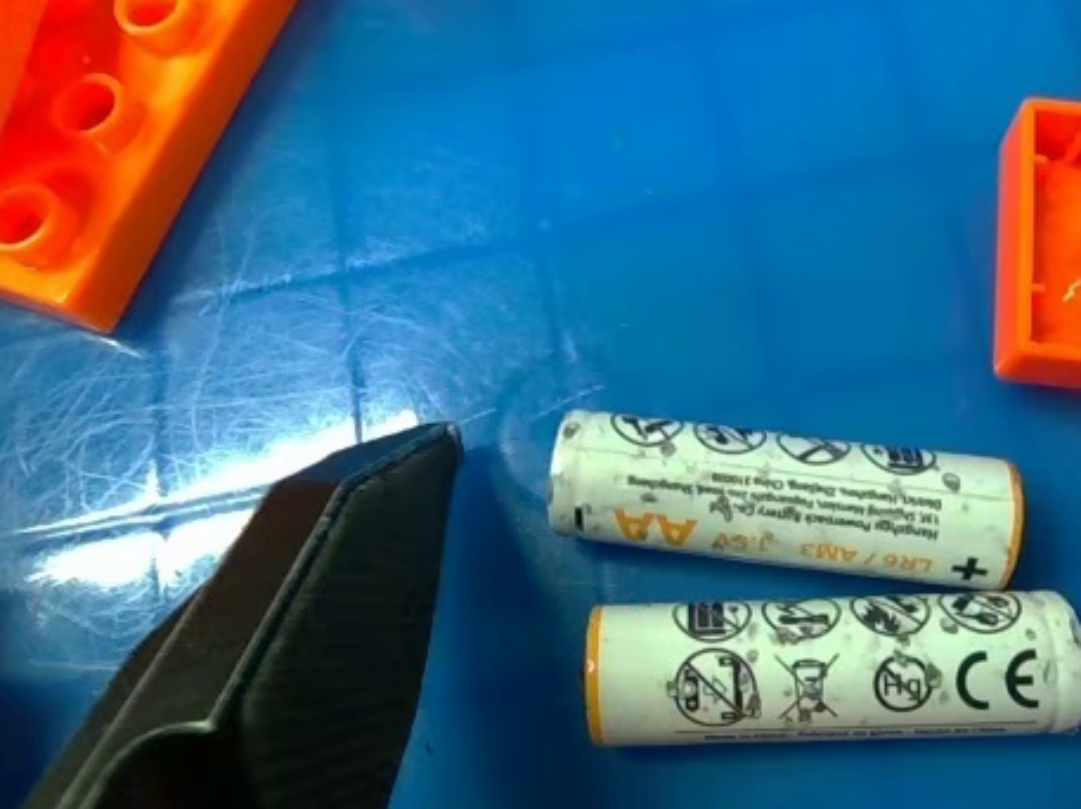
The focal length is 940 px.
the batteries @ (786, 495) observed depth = 9.5 centimetres
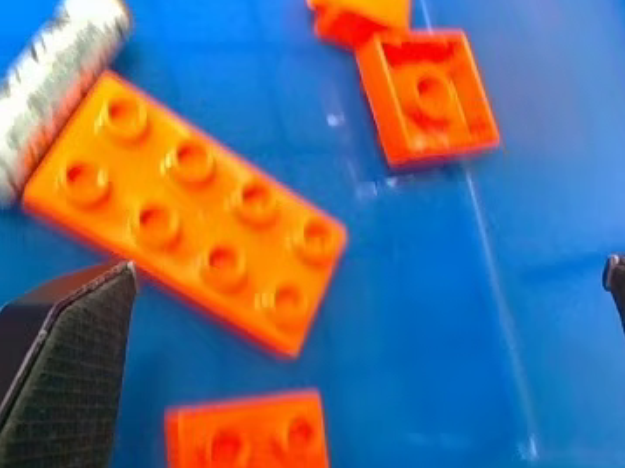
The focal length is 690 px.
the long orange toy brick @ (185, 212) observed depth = 13.7 centimetres
